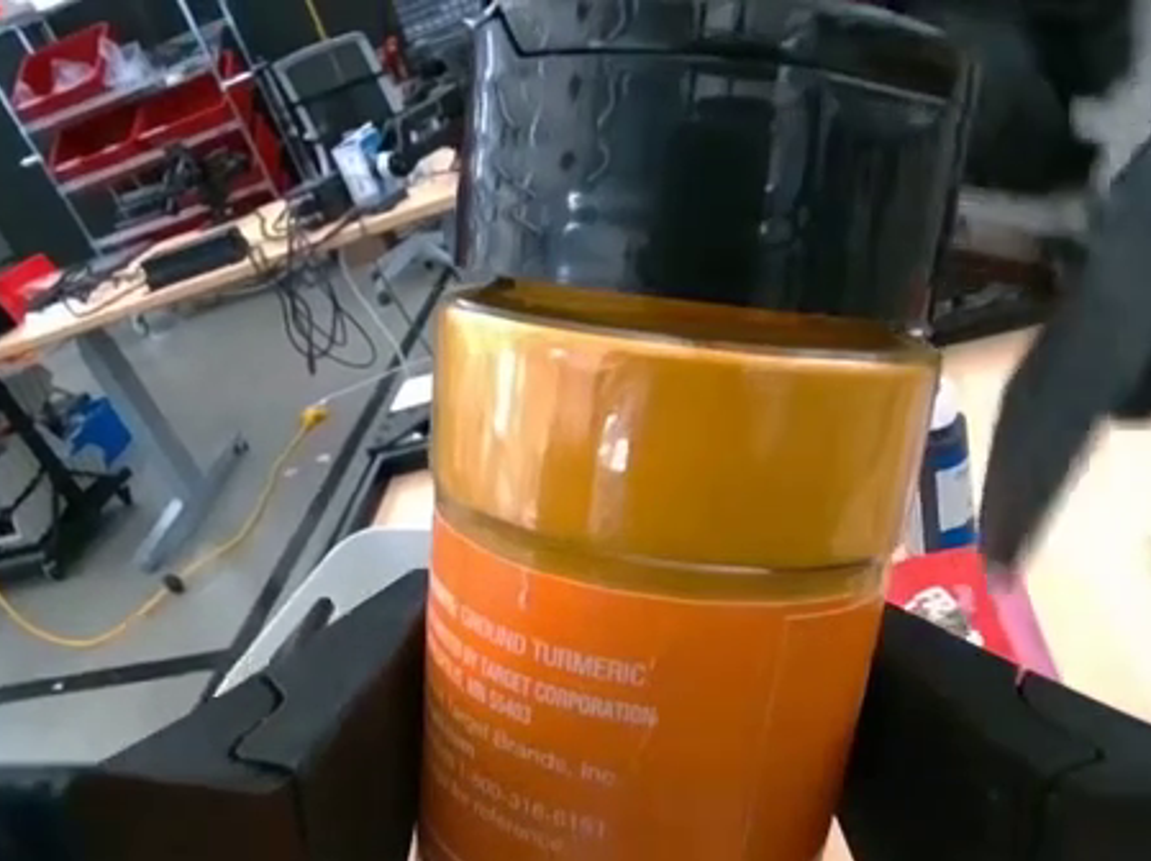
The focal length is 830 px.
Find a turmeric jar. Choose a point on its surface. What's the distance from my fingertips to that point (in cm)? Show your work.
Where the fingertips would meet: pixel (619, 613), depth ≈ 11.0 cm
Turmeric jar: pixel (680, 436), depth ≈ 6.2 cm
Forward = object depth − fingertip depth = 6.2 − 11.0 = -4.8 cm
Right of the fingertips ≈ 0.0 cm
Down from the fingertips ≈ -2.1 cm
Total distance = √(forward² + right² + down²) = √((-4.8)² + 0.0² + (-2.1)²) = 5.2 cm
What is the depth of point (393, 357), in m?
3.383
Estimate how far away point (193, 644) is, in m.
2.161
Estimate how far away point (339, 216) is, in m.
1.973
